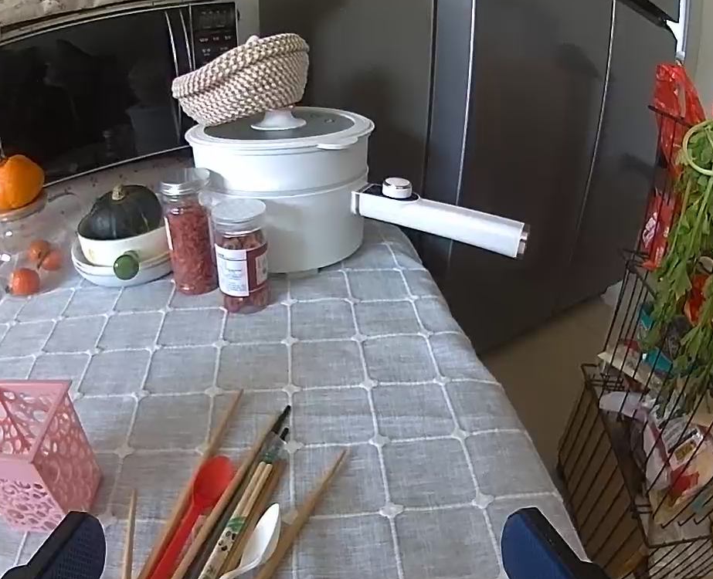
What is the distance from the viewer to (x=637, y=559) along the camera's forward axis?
424 millimetres

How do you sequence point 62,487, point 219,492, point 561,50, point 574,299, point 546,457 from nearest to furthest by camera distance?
point 62,487
point 219,492
point 561,50
point 546,457
point 574,299

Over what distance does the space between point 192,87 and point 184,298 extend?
25.8cm

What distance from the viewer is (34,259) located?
1.868 ft

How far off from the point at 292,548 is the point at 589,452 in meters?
0.48

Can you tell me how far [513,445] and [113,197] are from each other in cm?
54.6

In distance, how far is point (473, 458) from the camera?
0.36 m

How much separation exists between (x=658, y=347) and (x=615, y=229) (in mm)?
726

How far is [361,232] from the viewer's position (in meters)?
0.63

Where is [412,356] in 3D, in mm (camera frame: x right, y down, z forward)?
(57, 66, 471)

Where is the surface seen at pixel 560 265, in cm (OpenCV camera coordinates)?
(43.7, -6.4, 96.1)

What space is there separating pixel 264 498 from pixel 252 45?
1.535ft

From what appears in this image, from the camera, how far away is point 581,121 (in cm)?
77.4

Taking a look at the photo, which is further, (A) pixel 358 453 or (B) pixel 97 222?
(B) pixel 97 222

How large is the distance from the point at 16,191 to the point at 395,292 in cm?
49.5

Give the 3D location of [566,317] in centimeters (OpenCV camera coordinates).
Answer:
(52.4, 5.2, 110.6)

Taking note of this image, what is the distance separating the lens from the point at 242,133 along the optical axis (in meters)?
0.55

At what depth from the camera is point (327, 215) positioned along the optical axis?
0.56m

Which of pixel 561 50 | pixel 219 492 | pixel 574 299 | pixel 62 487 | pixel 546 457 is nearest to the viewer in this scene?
pixel 62 487

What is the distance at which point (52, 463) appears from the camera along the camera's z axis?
0.25 metres

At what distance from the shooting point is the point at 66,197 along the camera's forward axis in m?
0.63

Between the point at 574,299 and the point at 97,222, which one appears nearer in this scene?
the point at 97,222

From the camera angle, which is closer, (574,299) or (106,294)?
(106,294)
